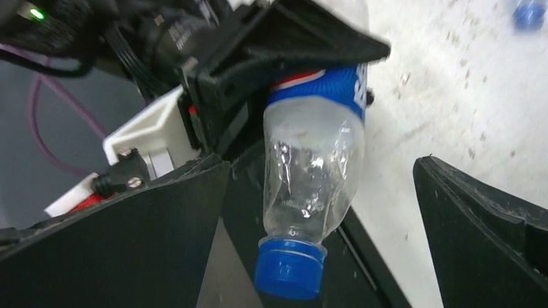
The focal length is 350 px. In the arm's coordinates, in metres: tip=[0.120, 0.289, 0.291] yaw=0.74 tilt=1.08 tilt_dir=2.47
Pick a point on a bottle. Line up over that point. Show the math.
Bottle: pixel (313, 114)
Where the gripper would land: (334, 162)
Gap right in the image: about -0.014 m
Gap up in the image: about 0.026 m
Image right, in the arm's axes = (cos(yaw), sin(yaw)) = (cos(0.74), sin(0.74)) = (0.738, 0.674)
Image up, in the arm's axes = (-sin(yaw), cos(yaw)) = (-0.674, 0.738)
Move = gap right * image right + gap up * image up = -0.014 * (0.738, 0.674) + 0.026 * (-0.674, 0.738) = (-0.028, 0.010) m
Goal = tip + move = (0.120, 0.289) + (-0.028, 0.010) = (0.092, 0.299) m
Length of the move = sqrt((-0.028)^2 + 0.010^2) = 0.030 m
Already lined up (within 0.02 m)? 0.030 >= 0.02, so no
